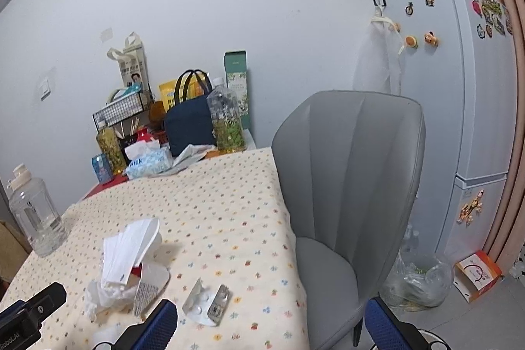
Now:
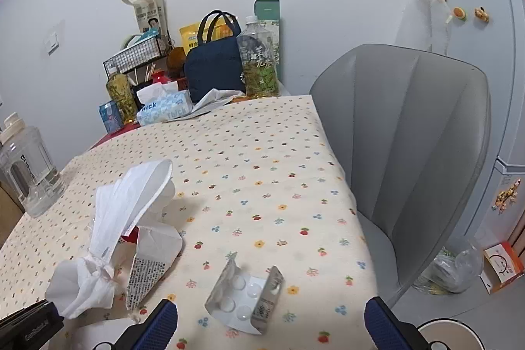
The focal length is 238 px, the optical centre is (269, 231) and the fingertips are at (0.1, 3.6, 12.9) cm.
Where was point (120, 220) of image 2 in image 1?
[128, 259]
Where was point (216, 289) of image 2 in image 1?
[188, 299]
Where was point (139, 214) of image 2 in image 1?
[141, 256]
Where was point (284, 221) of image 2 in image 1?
[235, 257]
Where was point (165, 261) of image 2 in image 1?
[158, 286]
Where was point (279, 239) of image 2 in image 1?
[231, 269]
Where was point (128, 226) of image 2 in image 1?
[136, 263]
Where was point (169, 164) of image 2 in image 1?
[156, 223]
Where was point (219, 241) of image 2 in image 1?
[193, 272]
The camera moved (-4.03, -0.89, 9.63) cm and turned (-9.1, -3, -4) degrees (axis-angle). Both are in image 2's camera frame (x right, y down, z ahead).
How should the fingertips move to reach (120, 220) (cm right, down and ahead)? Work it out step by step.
Same point in image 1: (128, 259)
Lens distortion: too large to triangulate
Depth by eye ~ 15.6 cm
Right of the camera ~ -11.4 cm
Down from the camera ~ -0.9 cm
From the fingertips = (right, down, depth) - fingertips = (-11.4, -0.9, 15.6) - (0.1, 3.6, 12.9) = (-11.5, -4.5, 2.7) cm
Between the fingers? no
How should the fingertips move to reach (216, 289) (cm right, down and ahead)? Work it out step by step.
Same point in image 1: (188, 299)
Lens distortion: too large to triangulate
Depth by eye ~ 15.0 cm
Right of the camera ~ -3.5 cm
Down from the camera ~ 3.8 cm
From the fingertips = (right, down, depth) - fingertips = (-3.5, 3.8, 15.0) - (0.1, 3.6, 12.9) = (-3.6, 0.2, 2.1) cm
Between the fingers? no
